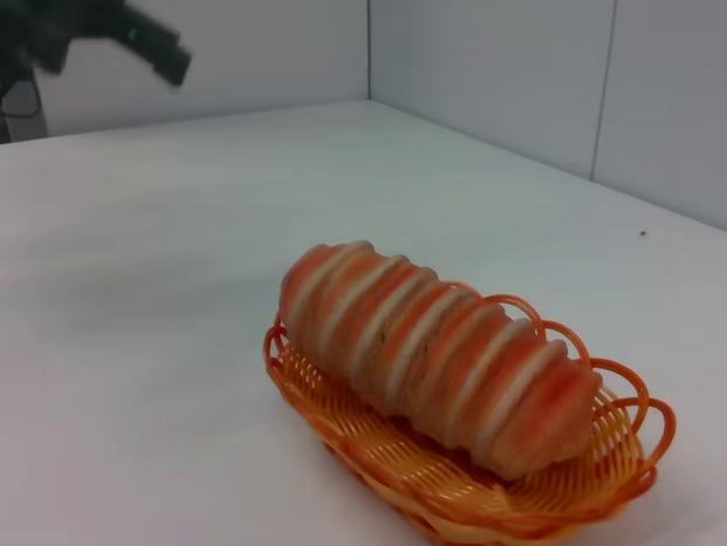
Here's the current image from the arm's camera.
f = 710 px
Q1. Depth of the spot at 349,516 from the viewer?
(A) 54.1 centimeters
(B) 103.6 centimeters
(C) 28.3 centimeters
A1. (C)

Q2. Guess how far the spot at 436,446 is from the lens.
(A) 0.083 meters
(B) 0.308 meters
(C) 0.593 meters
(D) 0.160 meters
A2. (B)

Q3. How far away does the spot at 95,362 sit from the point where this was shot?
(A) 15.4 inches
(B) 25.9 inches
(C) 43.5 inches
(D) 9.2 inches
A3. (A)

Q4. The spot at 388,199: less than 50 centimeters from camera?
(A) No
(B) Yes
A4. (A)

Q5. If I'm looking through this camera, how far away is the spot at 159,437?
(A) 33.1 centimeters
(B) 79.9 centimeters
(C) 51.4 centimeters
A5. (A)

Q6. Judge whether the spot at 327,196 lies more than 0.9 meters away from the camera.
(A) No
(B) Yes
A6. (A)

